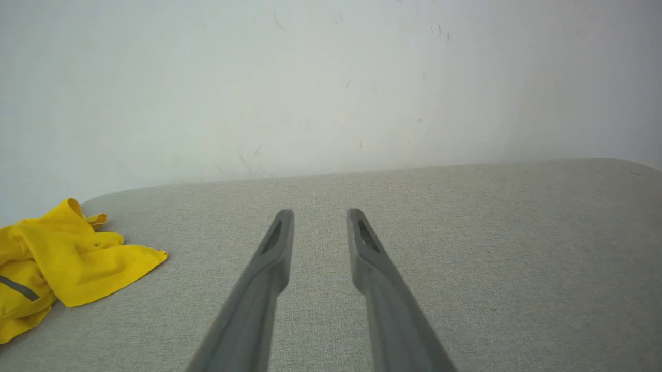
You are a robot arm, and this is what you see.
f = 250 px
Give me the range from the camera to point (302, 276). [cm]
25.4
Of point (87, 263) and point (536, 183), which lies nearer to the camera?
point (87, 263)
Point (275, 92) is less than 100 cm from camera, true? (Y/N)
Y
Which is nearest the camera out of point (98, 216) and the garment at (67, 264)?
garment at (67, 264)
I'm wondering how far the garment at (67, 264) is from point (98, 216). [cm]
12.4
